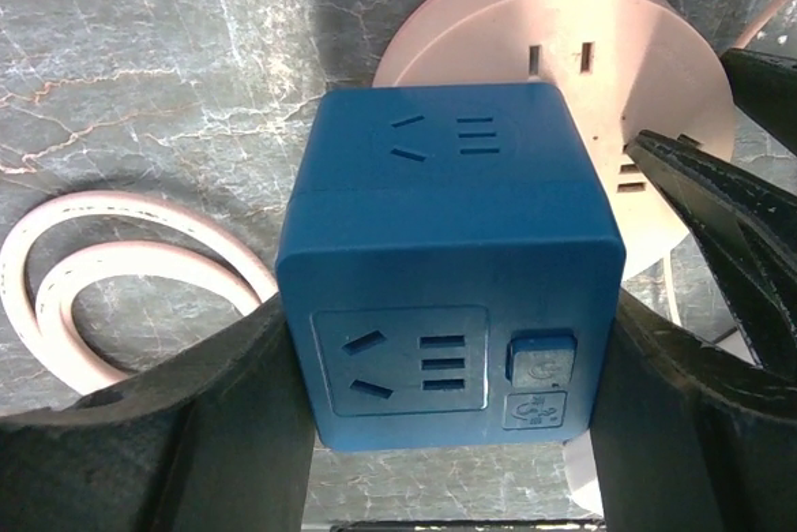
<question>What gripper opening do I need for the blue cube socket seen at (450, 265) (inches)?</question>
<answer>about 2.3 in</answer>
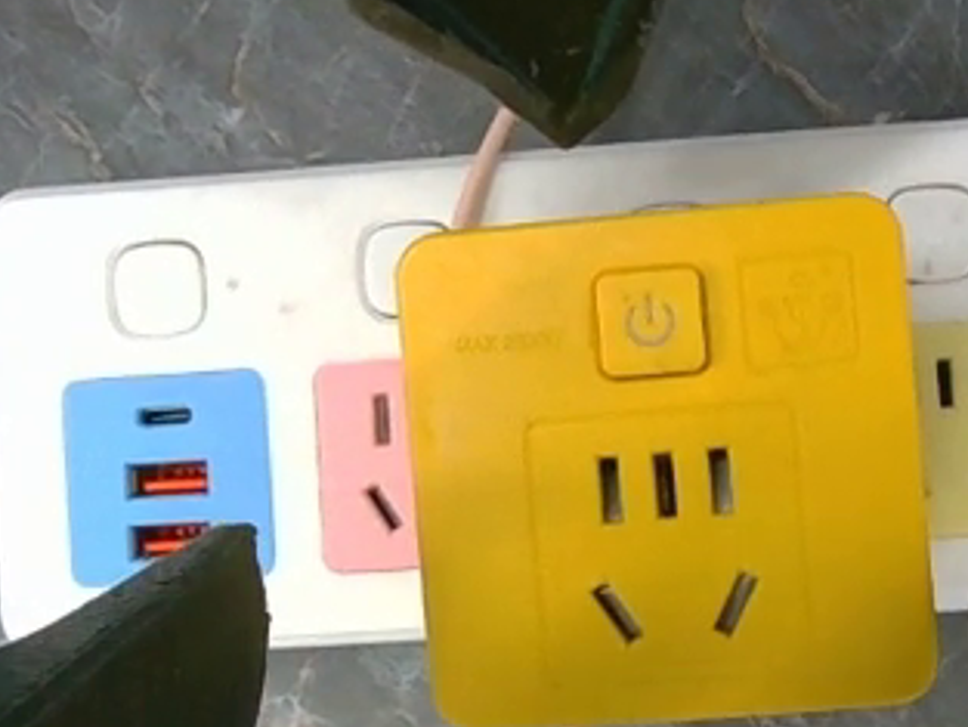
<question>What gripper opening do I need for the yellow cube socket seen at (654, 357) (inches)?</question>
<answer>about 2.3 in</answer>
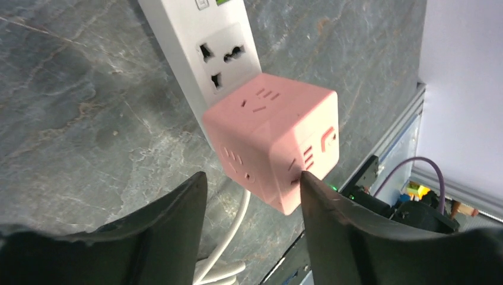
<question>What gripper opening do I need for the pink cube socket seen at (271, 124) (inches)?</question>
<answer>about 3.2 in</answer>
